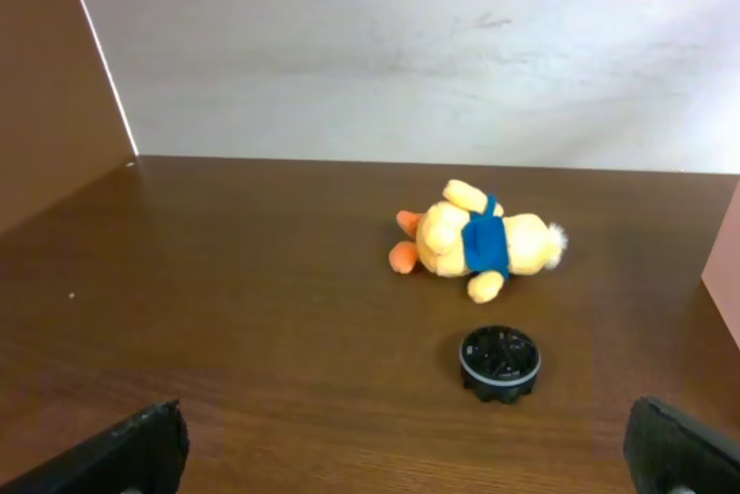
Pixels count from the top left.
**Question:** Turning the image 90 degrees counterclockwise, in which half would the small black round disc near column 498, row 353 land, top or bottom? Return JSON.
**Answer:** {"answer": "top"}

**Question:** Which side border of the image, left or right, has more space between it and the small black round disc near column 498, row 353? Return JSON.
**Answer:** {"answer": "left"}

